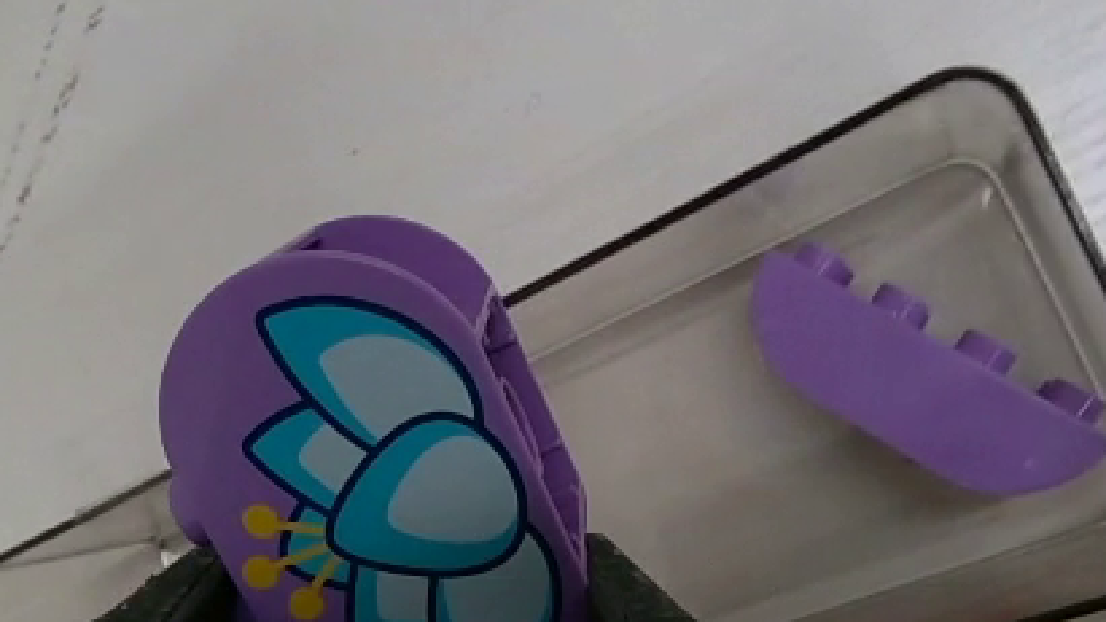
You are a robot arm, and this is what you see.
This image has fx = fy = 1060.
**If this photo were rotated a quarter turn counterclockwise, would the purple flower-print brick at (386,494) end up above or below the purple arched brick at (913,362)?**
below

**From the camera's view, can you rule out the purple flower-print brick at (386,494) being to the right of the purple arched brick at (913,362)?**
yes

